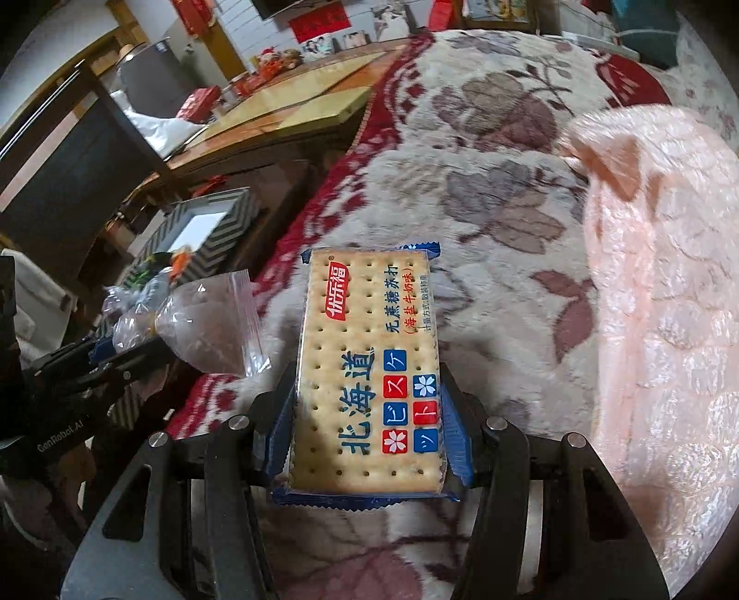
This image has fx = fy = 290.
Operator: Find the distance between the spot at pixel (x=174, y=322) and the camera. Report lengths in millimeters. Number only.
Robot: 132
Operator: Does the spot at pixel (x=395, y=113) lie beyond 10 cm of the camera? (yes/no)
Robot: Yes.
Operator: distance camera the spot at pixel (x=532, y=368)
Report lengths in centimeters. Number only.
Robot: 15.6
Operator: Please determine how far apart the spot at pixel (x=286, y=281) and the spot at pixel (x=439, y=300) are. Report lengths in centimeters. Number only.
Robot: 14.6
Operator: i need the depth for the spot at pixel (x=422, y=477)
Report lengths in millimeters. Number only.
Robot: 83
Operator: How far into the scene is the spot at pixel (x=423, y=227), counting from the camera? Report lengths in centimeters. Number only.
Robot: 24.3
